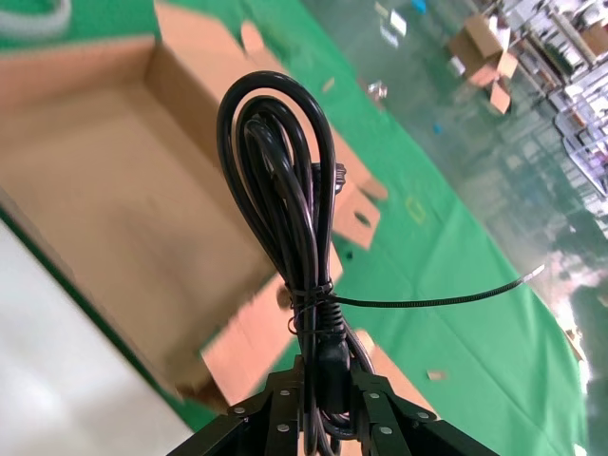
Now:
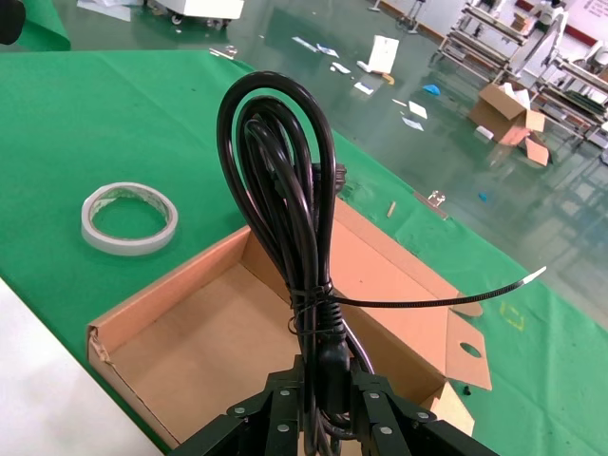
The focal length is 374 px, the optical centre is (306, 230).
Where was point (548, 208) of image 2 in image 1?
[495, 158]
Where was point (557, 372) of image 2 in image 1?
[438, 262]
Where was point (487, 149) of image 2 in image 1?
[455, 84]
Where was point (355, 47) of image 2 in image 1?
out of view
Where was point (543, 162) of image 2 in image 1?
[502, 110]
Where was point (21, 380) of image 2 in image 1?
out of view
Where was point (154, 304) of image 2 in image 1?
[18, 83]
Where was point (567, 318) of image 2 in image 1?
[464, 225]
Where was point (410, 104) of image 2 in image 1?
[393, 14]
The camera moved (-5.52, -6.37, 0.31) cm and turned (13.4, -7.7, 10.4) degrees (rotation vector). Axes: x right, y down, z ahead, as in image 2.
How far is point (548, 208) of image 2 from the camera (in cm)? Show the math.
Same point in image 1: (495, 158)
Lens distortion: small
Corrected for the turn = (495, 158) rotated by (-13.4, 7.7, -10.4) degrees = (547, 205)
Parallax in y = 205 - 208 = -3 px, too small to triangulate
Depth by eye ~ 348.2 cm
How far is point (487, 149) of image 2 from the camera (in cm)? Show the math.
Same point in image 1: (455, 84)
Lens distortion: small
Corrected for the turn = (455, 84) rotated by (-13.4, 7.7, -10.4) degrees = (482, 144)
Parallax in x = 482 - 487 = -5 px, too small to triangulate
Depth by eye ~ 391.7 cm
